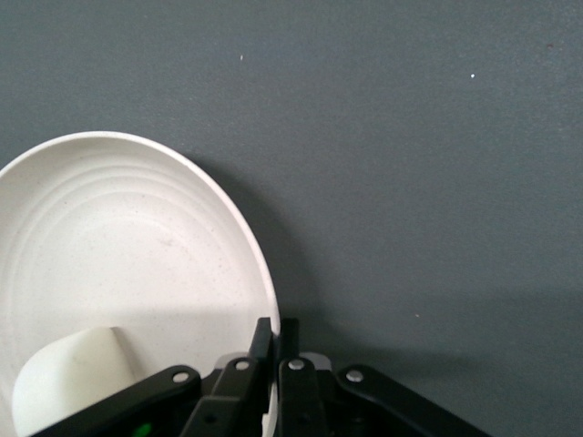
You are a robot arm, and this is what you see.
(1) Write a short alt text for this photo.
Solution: A black robot gripper reaches over the rim of a white plate holding a smooth, pale object on a dark grey surface.
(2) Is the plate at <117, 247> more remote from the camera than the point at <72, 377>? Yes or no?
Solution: Yes.
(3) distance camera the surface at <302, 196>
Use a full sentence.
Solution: From the lens, the surface at <302, 196> is about 0.171 m away.
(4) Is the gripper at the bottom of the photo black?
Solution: Yes, it's black.
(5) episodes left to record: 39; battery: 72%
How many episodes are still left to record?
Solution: There are 39 episodes left to record.
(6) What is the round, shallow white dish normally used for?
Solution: Serving food
